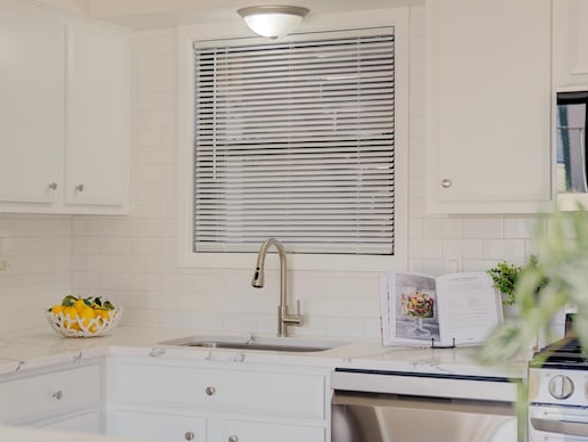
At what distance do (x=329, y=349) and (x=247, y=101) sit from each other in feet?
3.95

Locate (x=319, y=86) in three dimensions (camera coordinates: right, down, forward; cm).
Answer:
(11, -60, 431)

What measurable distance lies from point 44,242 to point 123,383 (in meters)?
1.01

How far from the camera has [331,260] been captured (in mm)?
4221

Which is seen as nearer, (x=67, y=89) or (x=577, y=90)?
(x=577, y=90)

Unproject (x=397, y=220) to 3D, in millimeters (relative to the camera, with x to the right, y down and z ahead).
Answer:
(437, -2, 4109)

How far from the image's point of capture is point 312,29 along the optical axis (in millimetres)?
4272

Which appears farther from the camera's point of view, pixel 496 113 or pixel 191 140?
pixel 191 140

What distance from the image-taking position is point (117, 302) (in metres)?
4.65

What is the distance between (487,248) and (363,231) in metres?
0.55

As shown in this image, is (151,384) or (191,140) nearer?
(151,384)

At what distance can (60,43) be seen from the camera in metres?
4.11

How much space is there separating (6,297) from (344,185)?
62.2 inches

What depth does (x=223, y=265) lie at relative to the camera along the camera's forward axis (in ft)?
14.6

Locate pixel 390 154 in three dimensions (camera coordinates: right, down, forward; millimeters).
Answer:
(413, -284, 4157)

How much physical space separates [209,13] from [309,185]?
868 millimetres

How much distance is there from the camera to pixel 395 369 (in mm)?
3438

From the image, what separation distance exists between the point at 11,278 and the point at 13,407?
1.07m

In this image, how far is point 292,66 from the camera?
4.35m

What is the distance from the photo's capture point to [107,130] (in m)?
4.43

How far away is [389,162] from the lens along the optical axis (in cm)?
417
